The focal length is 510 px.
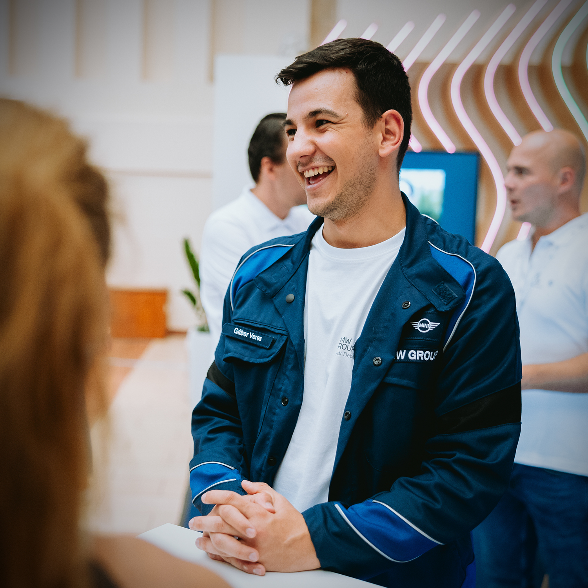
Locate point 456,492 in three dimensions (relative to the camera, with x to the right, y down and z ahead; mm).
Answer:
(331, 402, 1043)

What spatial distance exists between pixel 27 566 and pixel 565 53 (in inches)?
183

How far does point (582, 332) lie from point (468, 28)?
3615 millimetres

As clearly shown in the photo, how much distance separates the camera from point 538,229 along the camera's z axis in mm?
2137

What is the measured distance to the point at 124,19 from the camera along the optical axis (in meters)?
7.18

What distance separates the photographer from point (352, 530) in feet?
3.36

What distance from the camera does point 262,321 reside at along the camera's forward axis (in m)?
1.30

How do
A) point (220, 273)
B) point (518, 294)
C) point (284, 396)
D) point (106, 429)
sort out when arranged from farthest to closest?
point (220, 273) → point (518, 294) → point (284, 396) → point (106, 429)

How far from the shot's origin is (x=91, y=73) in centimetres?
743

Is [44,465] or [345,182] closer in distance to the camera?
[44,465]

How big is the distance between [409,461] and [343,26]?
12.4ft

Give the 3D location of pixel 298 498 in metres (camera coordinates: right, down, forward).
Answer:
(0.01, 0.47, 1.19)

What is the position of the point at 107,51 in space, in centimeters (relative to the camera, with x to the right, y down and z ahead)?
(-265, -346, 733)

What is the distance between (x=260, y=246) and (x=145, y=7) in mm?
7127

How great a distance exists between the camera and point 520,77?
159 inches

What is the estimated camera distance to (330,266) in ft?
4.36

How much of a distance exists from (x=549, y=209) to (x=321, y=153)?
48.6 inches

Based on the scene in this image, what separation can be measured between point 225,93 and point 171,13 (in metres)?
4.75

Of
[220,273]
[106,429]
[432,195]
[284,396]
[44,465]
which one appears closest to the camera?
[44,465]

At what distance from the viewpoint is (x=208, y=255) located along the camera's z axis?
2.53 m

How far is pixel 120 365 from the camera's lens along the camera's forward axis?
662 centimetres

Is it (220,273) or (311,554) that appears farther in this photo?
(220,273)

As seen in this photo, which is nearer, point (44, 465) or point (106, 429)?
point (44, 465)
